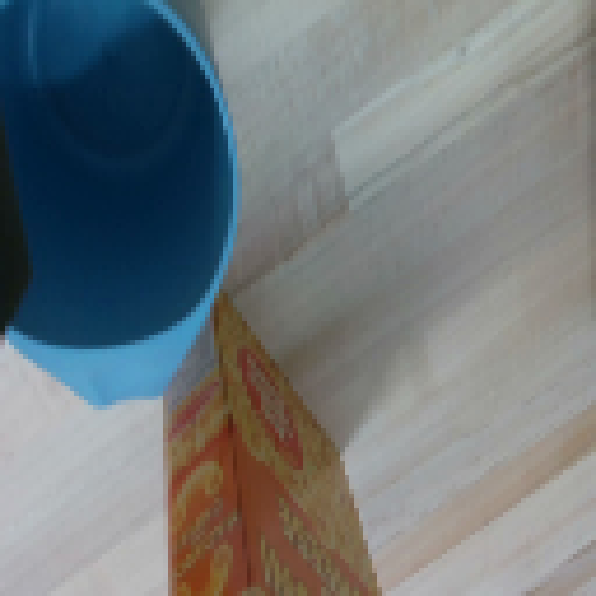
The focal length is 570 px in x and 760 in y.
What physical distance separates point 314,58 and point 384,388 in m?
0.15

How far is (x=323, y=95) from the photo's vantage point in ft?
0.83

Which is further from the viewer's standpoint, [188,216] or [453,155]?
[453,155]

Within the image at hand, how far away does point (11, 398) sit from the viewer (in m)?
0.28

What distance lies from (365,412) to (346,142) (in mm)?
123

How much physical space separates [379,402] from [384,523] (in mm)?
76

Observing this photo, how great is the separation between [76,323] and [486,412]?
10.23 inches

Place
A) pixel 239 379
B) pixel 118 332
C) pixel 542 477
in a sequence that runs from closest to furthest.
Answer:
pixel 118 332 < pixel 239 379 < pixel 542 477

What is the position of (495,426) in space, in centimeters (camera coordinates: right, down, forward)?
(12.2, 6.0, 35.8)

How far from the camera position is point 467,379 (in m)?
0.34

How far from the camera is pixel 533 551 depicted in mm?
418

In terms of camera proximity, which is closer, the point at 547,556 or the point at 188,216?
the point at 188,216

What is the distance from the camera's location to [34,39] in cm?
21.9

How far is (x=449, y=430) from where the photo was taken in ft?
1.15

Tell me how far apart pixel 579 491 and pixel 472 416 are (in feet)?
0.38

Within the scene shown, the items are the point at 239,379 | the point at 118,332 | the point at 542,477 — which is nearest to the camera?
the point at 118,332

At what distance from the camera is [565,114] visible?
285 mm

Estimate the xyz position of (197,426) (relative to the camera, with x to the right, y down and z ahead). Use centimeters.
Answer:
(-3.9, 3.8, 22.4)

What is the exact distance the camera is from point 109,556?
333 mm

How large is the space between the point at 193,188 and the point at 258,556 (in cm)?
9.6

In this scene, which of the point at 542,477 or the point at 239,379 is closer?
the point at 239,379

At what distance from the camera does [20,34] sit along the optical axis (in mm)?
212

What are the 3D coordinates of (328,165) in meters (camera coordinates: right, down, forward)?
(0.014, -0.045, 0.265)
